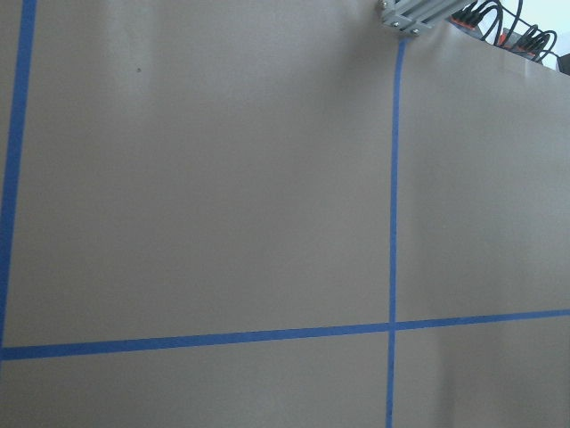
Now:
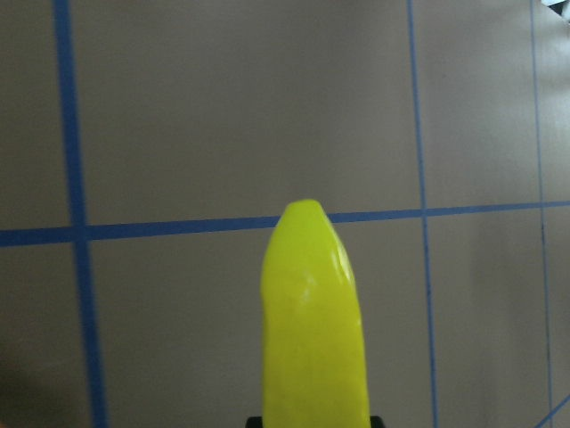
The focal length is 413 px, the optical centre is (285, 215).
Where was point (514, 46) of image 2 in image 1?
[544, 139]
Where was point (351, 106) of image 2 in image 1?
[313, 223]
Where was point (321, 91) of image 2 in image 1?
[279, 211]
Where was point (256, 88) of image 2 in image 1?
[202, 215]
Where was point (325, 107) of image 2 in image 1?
[281, 226]
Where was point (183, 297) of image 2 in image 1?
[103, 412]
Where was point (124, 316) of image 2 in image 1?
out of view
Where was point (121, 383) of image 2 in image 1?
out of view
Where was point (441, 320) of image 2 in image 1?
out of view
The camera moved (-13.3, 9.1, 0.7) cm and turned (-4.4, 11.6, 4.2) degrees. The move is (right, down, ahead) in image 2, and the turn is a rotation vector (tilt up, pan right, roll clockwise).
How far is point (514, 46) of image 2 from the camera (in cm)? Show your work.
Match in image 1: (544, 139)
Lens distortion: small
Without the rotation = (544, 139) rotated by (4.4, -11.6, -4.2) degrees = (436, 100)
Shift in x = 436 - 514 = -78 px
Pixels from centre = 436 - 285 = 151 px
Depth = (focal length × move right - pixels from centre × move ahead) / shift = (413 × (-13.3) - 151 × 0.7) / (-78) = (-5492.9 - 105.7) / (-78) = -5598.6 / (-78) = 71.8 cm
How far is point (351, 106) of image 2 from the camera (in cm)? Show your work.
Match in image 1: (313, 223)
Lens distortion: small
Without the rotation = (313, 223) rotated by (4.4, -11.6, -4.2) degrees = (228, 192)
Shift in x = 228 - 351 = -123 px
Pixels from centre = 228 - 285 = -57 px
Depth = (focal length × move right - pixels from centre × move ahead) / shift = (413 × (-13.3) - (-57) × 0.7) / (-123) = (-5492.9 - (-39.9)) / (-123) = -5453 / (-123) = 44.3 cm
